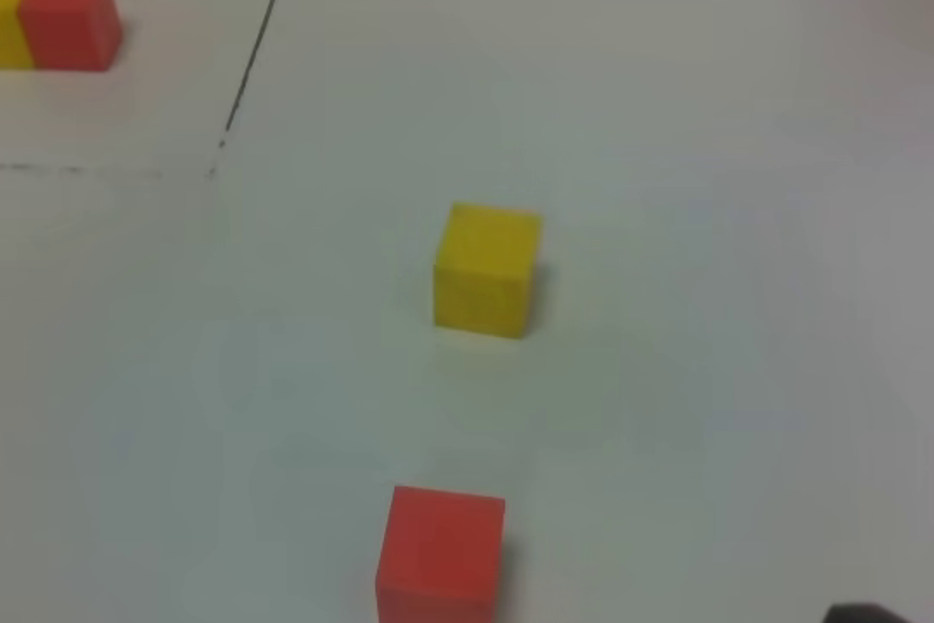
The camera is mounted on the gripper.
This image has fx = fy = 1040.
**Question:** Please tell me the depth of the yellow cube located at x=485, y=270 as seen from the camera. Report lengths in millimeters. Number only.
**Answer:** 439

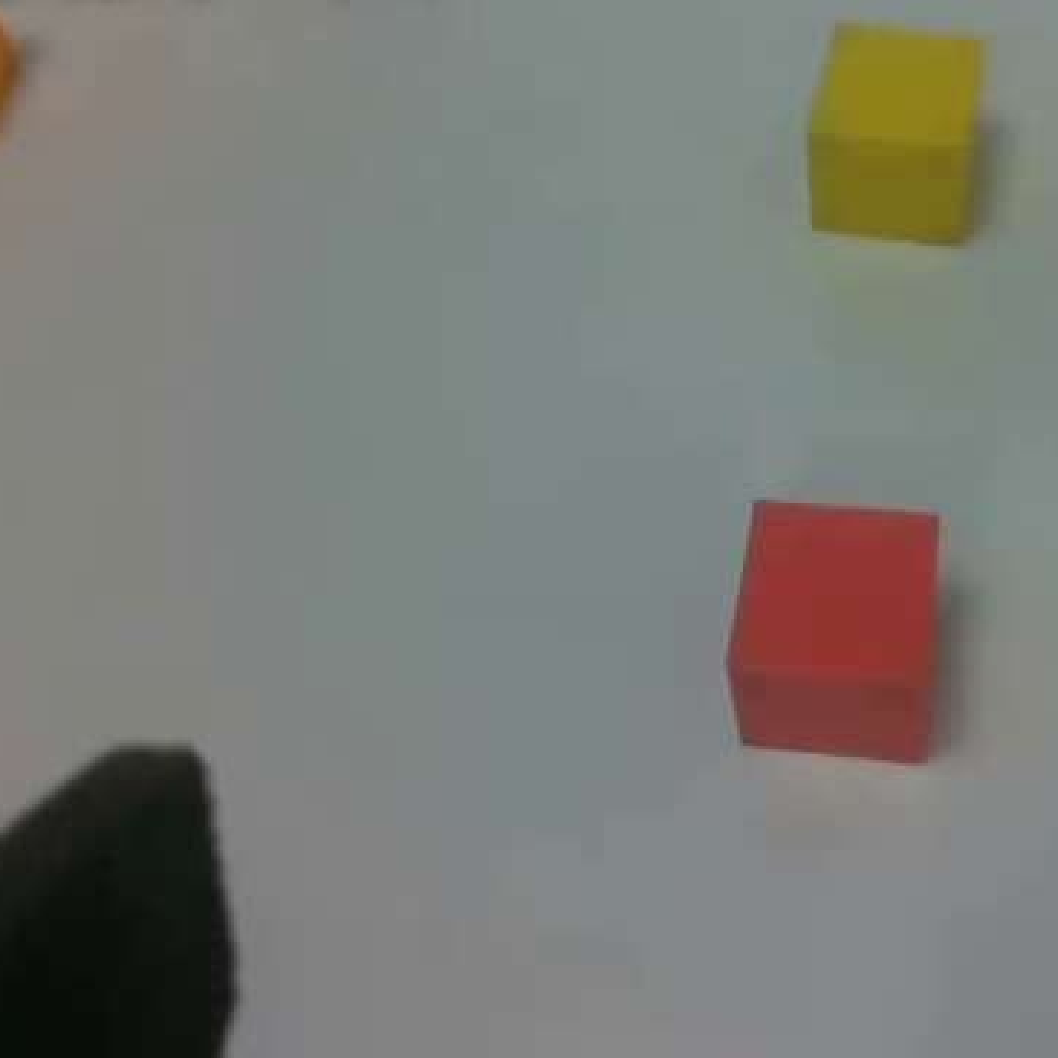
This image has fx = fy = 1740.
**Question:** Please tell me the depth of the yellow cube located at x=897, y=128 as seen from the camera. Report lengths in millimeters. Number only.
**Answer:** 440

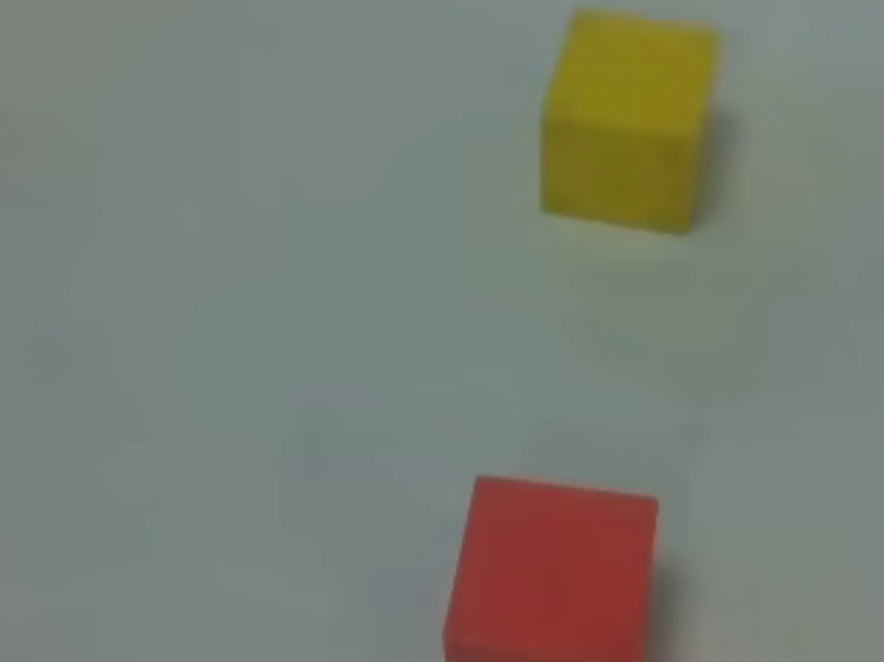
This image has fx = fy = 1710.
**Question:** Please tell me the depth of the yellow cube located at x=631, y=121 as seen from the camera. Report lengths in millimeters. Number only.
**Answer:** 439

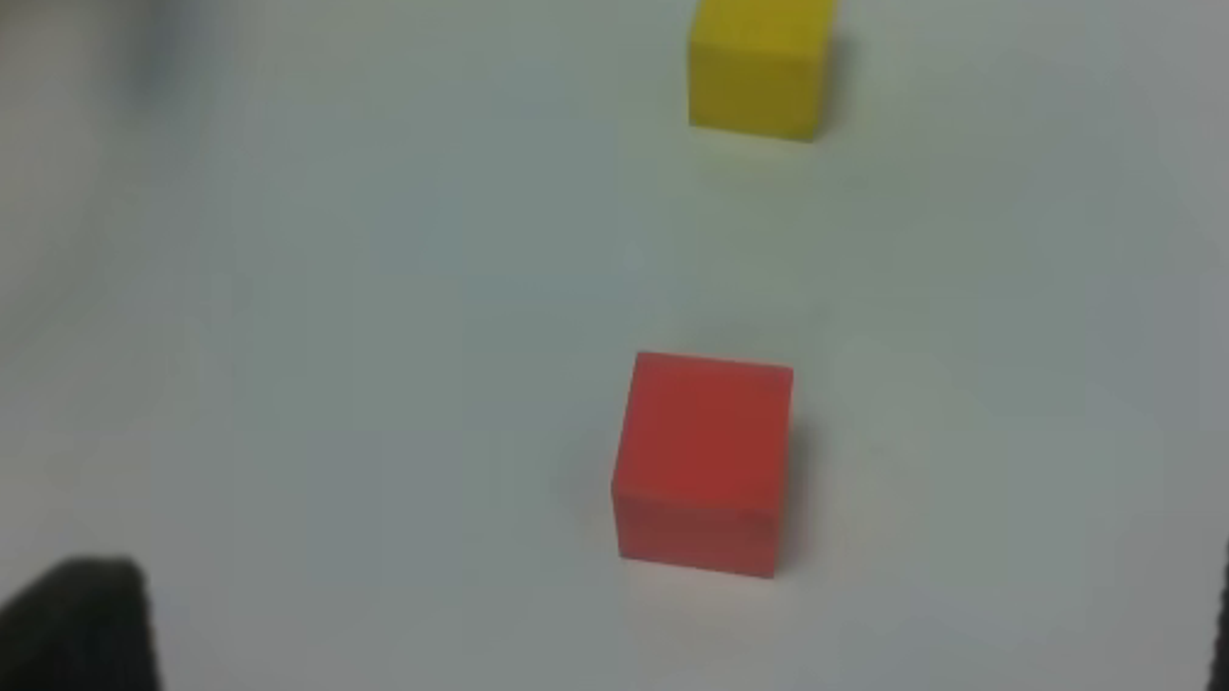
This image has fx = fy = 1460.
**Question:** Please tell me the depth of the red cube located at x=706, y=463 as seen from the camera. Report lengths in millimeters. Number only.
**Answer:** 356

